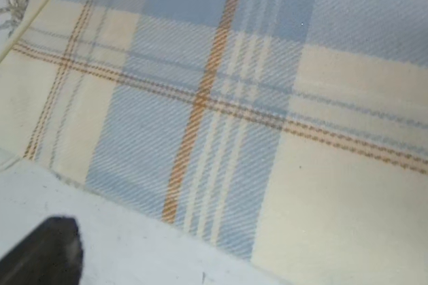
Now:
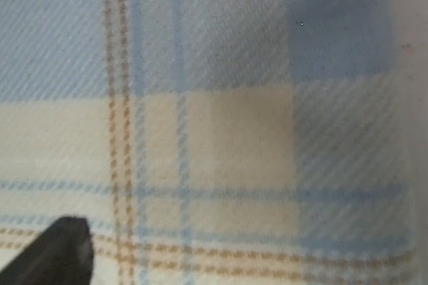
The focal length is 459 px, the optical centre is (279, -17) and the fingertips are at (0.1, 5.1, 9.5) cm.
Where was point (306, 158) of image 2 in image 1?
out of view
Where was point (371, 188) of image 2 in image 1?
out of view
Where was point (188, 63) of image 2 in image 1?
out of view
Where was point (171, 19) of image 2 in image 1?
out of view
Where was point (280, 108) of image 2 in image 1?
out of view
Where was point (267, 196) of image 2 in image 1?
out of view
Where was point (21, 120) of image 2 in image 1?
[385, 70]
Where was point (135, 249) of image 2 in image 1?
out of view
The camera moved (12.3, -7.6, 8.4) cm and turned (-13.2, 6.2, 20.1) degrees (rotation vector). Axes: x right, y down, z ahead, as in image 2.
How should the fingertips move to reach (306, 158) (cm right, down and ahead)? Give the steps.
Match in image 1: out of view, so can't triangulate
Depth by eye: about 12.8 cm
Right of the camera: about 0.8 cm
Down from the camera: about 4.6 cm
Offset = (right, down, depth) - fingertips = (0.8, 4.6, 12.8) - (0.1, 5.1, 9.5) = (0.7, -0.5, 3.3) cm
If I closed now, would that point be between the fingertips? no
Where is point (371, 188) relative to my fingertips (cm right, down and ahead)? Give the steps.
Match in image 1: out of view, so can't triangulate
Depth by eye: about 12.1 cm
Right of the camera: about 2.4 cm
Down from the camera: about 5.0 cm
Offset = (right, down, depth) - fingertips = (2.4, 5.0, 12.1) - (0.1, 5.1, 9.5) = (2.3, -0.1, 2.6) cm
If I closed now, would that point be between the fingertips? no
